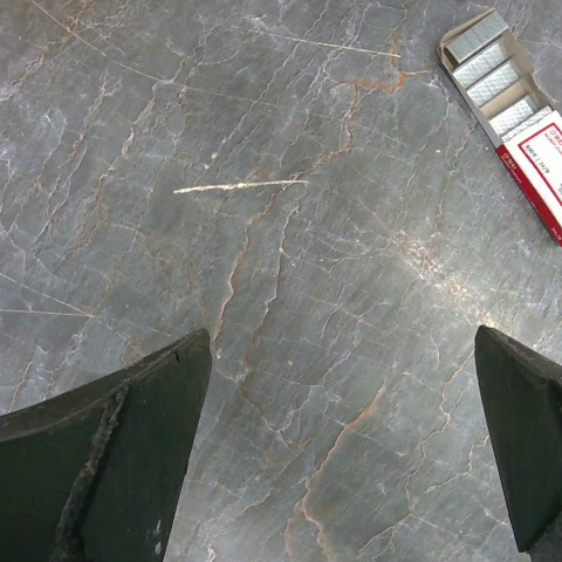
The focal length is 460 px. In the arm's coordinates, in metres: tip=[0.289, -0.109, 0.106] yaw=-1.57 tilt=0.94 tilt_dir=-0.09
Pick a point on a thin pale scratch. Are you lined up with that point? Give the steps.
Thin pale scratch: at (279, 182)
Where the gripper would land if lowered vertically: (322, 330)
Error right in the image ≈ -0.022 m
Error up in the image ≈ 0.079 m
Image right, in the arm's axes = (cos(yaw), sin(yaw)) = (cos(-1.57), sin(-1.57)) = (0.001, -1.000)
Image up, in the arm's axes = (-sin(yaw), cos(yaw)) = (1.000, 0.001)
Move = error right · image right + error up · image up = -0.022 · (0.001, -1.000) + 0.079 · (1.000, 0.001) = (0.079, 0.022) m
New position = tip + move = (0.289, -0.109) + (0.079, 0.022) = (0.368, -0.087) m
Distance to move = √(0.079² + 0.022²) = 0.082 m
Lined up (within 0.02 m)? 0.082 ≥ 0.02, so no
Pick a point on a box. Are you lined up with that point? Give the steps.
Box: at (487, 64)
Where the gripper would land if lowered vertically: (322, 330)
Error right in the image ≈ 0.096 m
Error up in the image ≈ 0.150 m
Image right, in the arm's axes = (cos(yaw), sin(yaw)) = (cos(-1.57), sin(-1.57)) = (0.001, -1.000)
Image up, in the arm's axes = (-sin(yaw), cos(yaw)) = (1.000, 0.001)
Move = error right · image right + error up · image up = 0.096 · (0.001, -1.000) + 0.150 · (1.000, 0.001) = (0.150, -0.096) m
New position = tip + move = (0.289, -0.109) + (0.150, -0.096) = (0.439, -0.205) m
Distance to move = √(0.150² + (-0.096)²) = 0.178 m
Lined up (within 0.02 m)? 0.178 ≥ 0.02, so no
